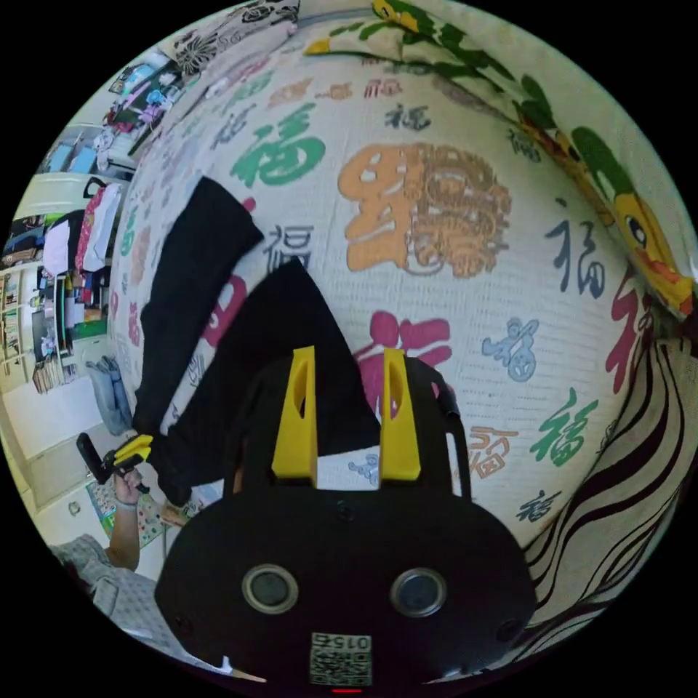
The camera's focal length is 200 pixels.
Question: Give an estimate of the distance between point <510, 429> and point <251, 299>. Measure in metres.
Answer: 0.292m

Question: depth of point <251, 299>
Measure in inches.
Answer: 7.7in

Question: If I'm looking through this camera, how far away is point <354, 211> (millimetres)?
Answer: 157mm

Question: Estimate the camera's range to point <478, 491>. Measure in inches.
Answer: 6.9in

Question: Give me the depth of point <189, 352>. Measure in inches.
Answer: 9.1in

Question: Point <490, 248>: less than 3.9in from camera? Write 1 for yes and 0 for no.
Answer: 0

